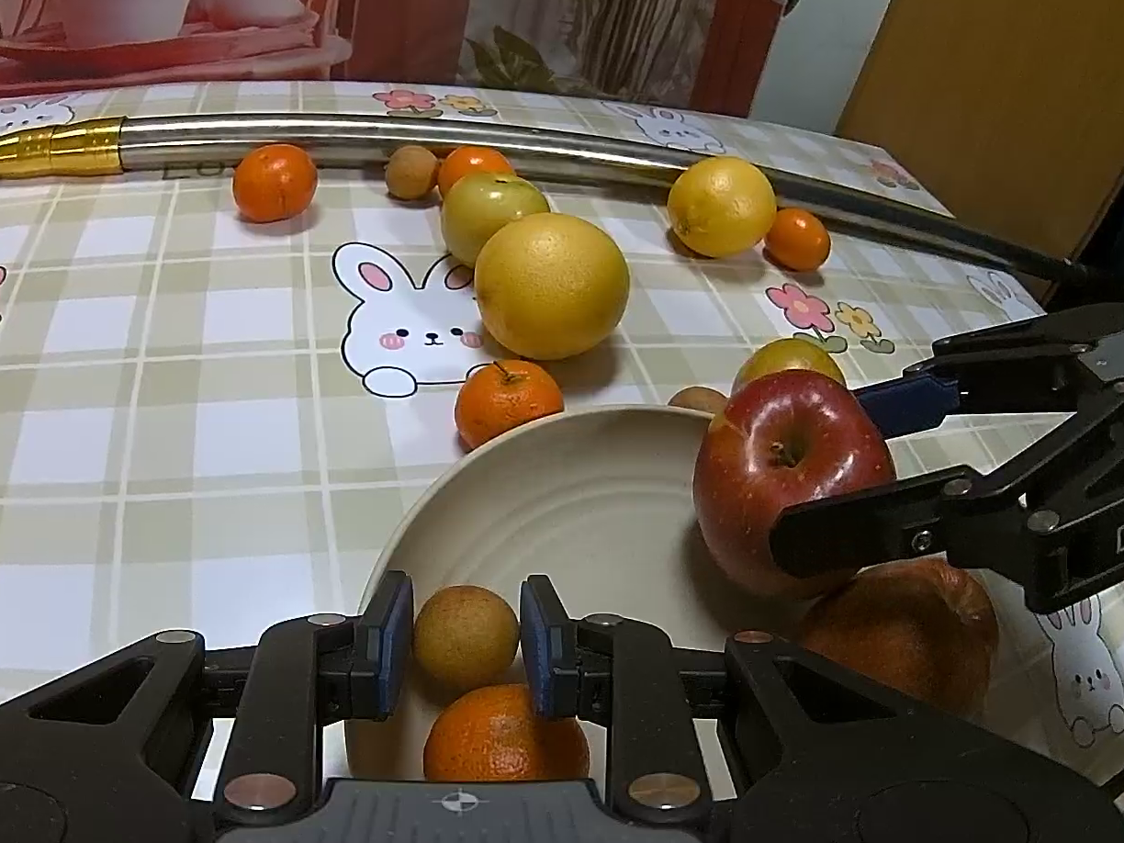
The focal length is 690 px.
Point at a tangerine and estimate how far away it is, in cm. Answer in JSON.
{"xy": [487, 736], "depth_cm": 13.0}
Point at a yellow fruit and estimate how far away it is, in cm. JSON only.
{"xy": [548, 275], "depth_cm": 23.2}
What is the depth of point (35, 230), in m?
0.274
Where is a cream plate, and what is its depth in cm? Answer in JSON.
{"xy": [584, 500], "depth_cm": 21.3}
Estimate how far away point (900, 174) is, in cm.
55.3
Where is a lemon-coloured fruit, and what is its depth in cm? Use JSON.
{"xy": [466, 632], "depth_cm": 14.4}
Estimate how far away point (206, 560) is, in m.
0.187
